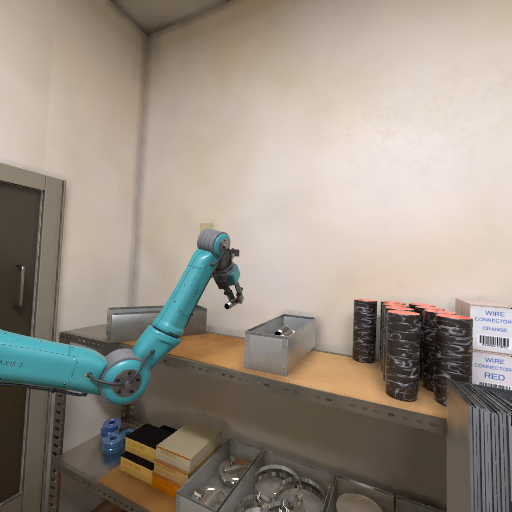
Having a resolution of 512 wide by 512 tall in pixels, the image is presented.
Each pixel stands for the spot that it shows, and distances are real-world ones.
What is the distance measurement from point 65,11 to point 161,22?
441mm

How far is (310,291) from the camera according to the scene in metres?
1.064

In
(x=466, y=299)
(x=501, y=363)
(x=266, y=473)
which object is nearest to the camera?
(x=501, y=363)

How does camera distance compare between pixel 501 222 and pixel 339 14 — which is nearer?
pixel 501 222

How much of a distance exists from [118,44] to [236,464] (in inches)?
73.32

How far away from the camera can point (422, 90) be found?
0.938 m

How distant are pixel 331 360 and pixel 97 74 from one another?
1.496 metres

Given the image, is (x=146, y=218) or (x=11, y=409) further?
(x=146, y=218)

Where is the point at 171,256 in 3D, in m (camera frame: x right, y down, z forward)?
(-0.398, 0.002, 1.361)

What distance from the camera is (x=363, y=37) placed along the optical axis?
1.028m

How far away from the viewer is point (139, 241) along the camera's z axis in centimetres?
145.7

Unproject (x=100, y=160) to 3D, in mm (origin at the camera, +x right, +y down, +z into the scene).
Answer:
(-693, -425, 1288)

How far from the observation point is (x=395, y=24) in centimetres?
98.4

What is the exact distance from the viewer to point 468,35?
2.924 feet

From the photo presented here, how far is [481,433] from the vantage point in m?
0.371

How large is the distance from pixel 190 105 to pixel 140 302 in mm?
976

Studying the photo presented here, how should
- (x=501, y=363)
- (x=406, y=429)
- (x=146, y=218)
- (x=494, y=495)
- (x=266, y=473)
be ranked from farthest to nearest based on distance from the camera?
(x=146, y=218) > (x=266, y=473) > (x=406, y=429) > (x=501, y=363) > (x=494, y=495)

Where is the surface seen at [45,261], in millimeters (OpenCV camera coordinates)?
(-787, 21, 1082)

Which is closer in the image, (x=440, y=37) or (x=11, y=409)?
(x=440, y=37)

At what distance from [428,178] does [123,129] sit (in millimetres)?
1327

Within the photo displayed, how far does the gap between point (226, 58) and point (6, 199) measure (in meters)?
1.035

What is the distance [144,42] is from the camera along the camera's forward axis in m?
1.492

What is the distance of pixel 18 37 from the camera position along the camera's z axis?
39.44 inches
